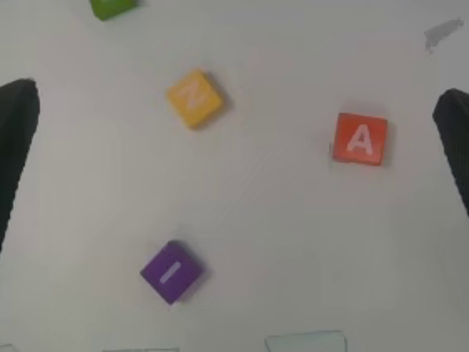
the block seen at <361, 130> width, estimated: 2.9cm.
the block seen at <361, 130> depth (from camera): 33.8cm.
